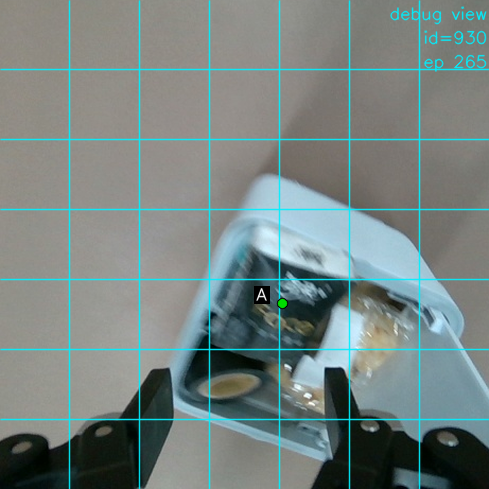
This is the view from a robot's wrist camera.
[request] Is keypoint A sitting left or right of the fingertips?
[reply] right
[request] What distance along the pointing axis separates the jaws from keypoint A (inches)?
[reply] 1.8
